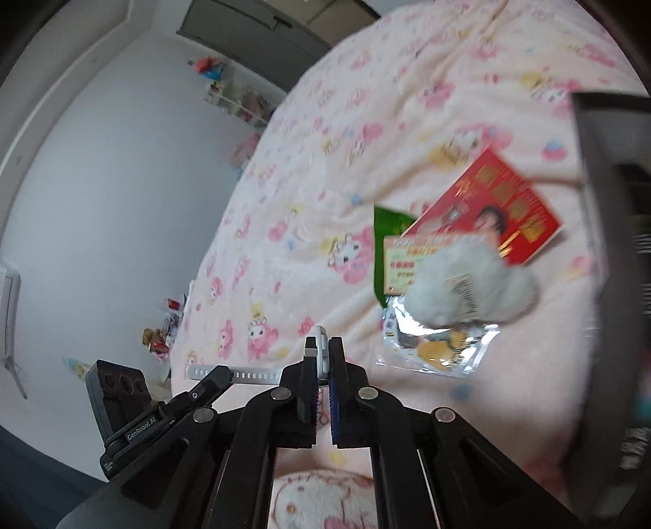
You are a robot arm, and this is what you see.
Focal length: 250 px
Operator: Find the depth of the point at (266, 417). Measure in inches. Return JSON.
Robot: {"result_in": 2.6}
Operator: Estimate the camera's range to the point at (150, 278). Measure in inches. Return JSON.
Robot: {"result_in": 63.3}
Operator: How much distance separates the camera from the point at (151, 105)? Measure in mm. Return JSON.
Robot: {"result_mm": 1424}
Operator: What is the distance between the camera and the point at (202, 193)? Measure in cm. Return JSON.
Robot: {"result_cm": 184.0}
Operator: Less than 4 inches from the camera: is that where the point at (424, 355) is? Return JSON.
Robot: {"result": false}
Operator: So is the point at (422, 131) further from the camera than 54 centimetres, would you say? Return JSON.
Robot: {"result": false}
